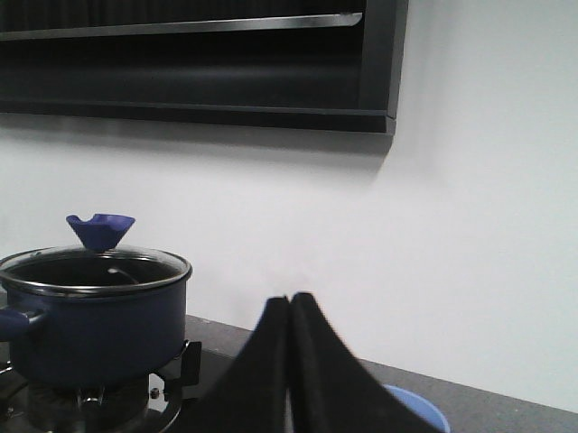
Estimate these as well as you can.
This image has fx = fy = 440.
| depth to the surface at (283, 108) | 564 mm |
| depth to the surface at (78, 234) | 424 mm |
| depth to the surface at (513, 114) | 521 mm |
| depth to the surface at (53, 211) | 833 mm |
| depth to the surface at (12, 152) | 864 mm |
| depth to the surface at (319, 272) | 633 mm |
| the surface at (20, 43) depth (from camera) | 793 mm |
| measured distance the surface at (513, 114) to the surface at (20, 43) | 812 mm |
